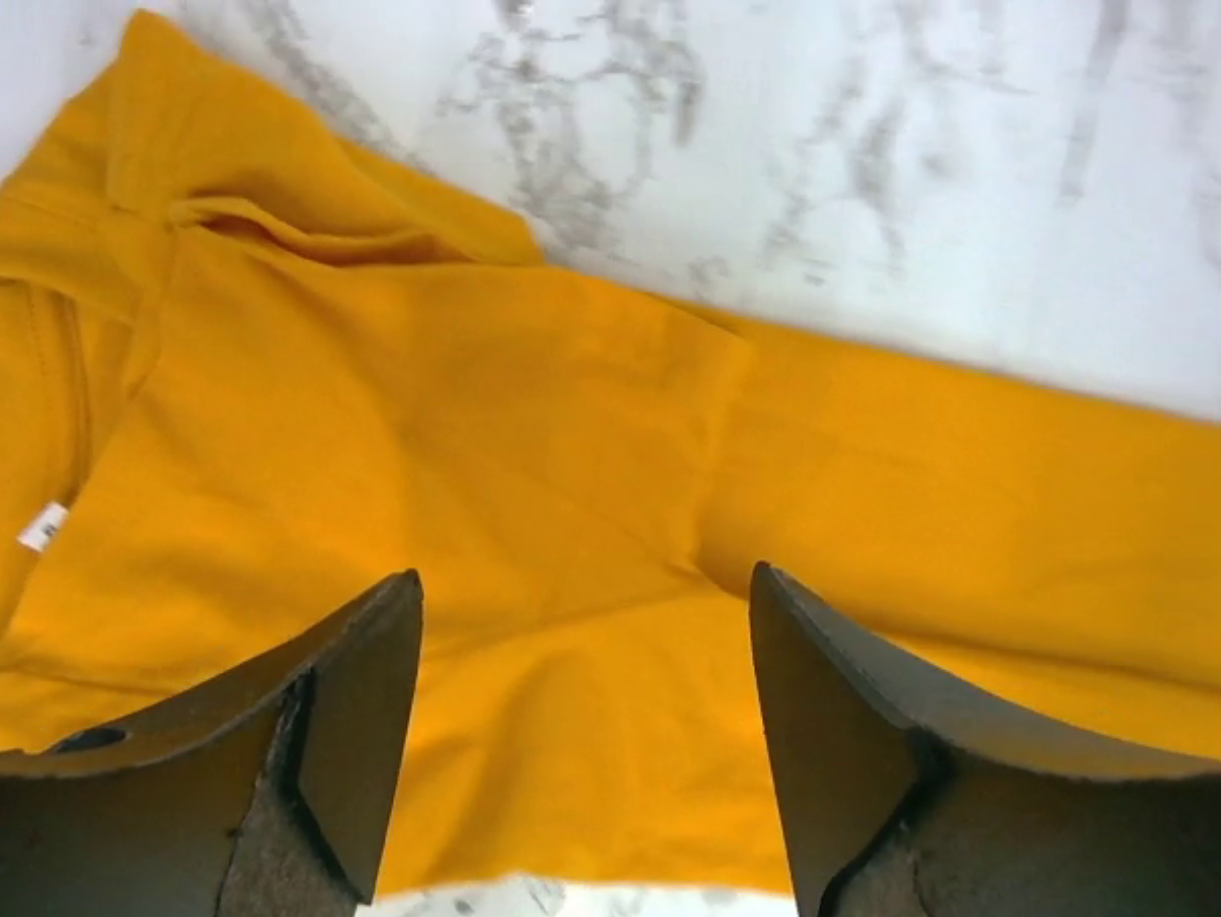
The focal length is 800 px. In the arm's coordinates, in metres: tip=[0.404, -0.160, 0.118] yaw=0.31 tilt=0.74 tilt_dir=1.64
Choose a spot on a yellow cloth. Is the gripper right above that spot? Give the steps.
Yellow cloth: at (299, 374)
Going straight down, the gripper lands at: (518, 496)
Error right in the image ≈ -0.062 m
Error up in the image ≈ 0.039 m
Image right, in the arm's axes = (cos(yaw), sin(yaw)) = (cos(0.31), sin(0.31)) = (0.952, 0.305)
Image up, in the arm's axes = (-sin(yaw), cos(yaw)) = (-0.305, 0.952)
Move = error right × image right + error up × image up = -0.062 × (0.952, 0.305) + 0.039 × (-0.305, 0.952) = (-0.071, 0.018) m
Target = tip + move = (0.404, -0.160) + (-0.071, 0.018) = (0.333, -0.142) m
Length of the move = √((-0.071)² + 0.018²) = 0.073 m
Lined up (within 0.02 m)? 0.073 ≥ 0.02, so no
